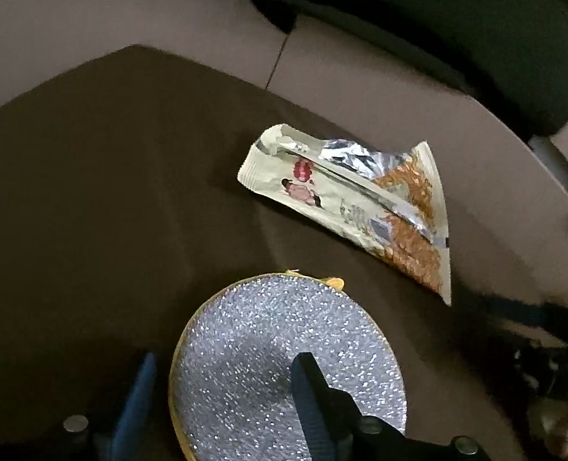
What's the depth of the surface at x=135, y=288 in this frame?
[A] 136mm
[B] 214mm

A

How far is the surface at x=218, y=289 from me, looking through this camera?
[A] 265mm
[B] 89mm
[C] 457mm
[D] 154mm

D

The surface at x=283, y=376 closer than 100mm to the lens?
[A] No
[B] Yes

A

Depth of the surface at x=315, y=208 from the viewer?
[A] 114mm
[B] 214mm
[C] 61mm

B

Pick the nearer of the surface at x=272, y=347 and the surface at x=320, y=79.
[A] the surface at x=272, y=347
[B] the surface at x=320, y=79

A

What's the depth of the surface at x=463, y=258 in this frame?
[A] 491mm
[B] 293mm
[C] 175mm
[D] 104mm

B

